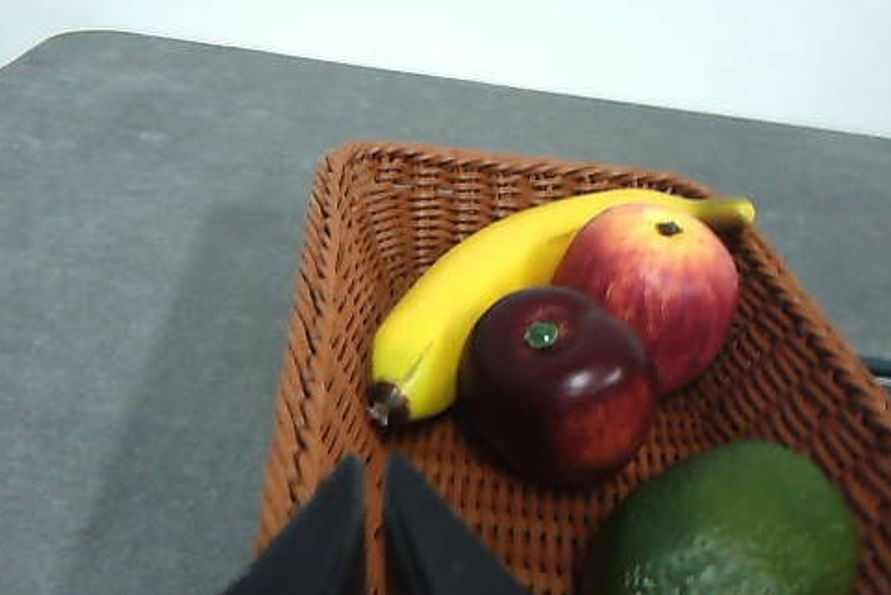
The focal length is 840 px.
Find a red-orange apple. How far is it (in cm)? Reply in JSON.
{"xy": [651, 262], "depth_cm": 31.3}
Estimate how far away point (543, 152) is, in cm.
60.4
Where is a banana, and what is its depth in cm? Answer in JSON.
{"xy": [515, 253], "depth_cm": 34.8}
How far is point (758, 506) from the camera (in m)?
0.223
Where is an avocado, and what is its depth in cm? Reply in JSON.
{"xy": [721, 564], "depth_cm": 21.3}
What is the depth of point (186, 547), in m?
0.263
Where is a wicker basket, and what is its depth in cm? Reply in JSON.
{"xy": [788, 382], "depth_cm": 30.7}
